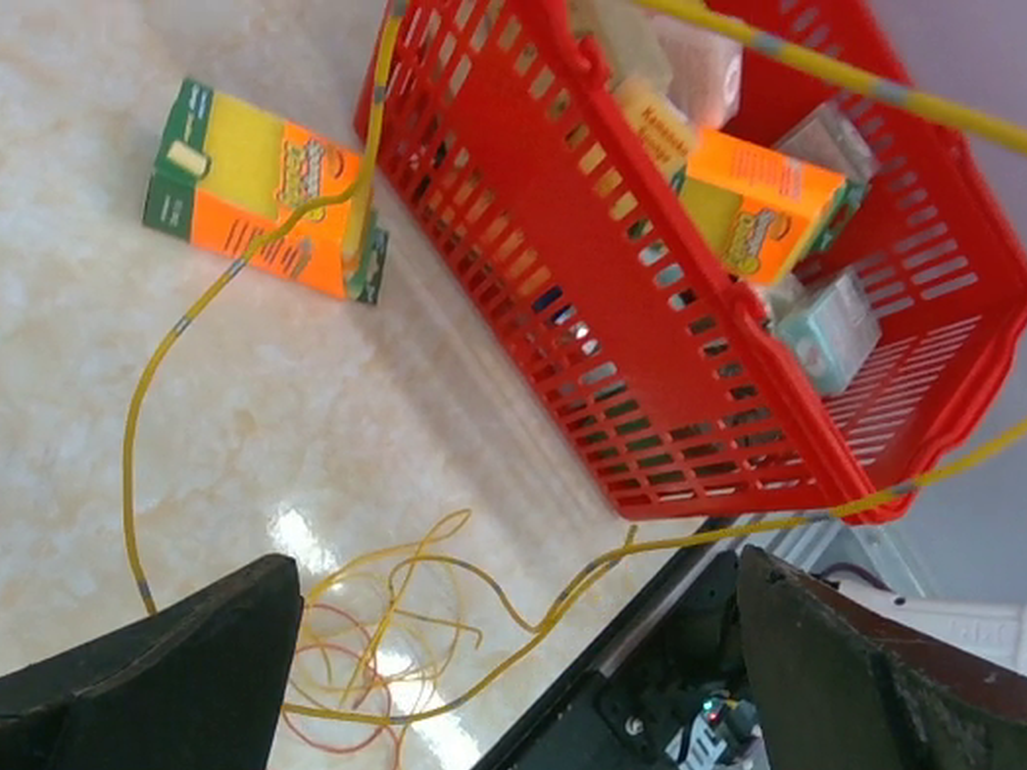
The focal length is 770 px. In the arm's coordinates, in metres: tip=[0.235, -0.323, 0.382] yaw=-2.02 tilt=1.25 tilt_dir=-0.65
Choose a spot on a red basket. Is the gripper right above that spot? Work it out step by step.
Red basket: pixel (688, 412)
Going straight down, the gripper lands at: (205, 673)
Offset right in the picture ~ 0.248 m
Offset up in the picture ~ 0.162 m
Picture right, in the arm's axes = (cos(yaw), sin(yaw)) = (cos(-2.02), sin(-2.02)) = (-0.434, -0.901)
Picture up, in the arm's axes = (-sin(yaw), cos(yaw)) = (0.901, -0.434)
Move = offset right * picture right + offset up * picture up = 0.248 * (-0.434, -0.901) + 0.162 * (0.901, -0.434) = (0.038, -0.294) m
New position = tip + move = (0.235, -0.323) + (0.038, -0.294) = (0.273, -0.617) m
Distance to move = sqrt(0.038**2 + (-0.294)**2) = 0.296 m
Lined up (within 0.02 m)? 0.296 >= 0.02, so no
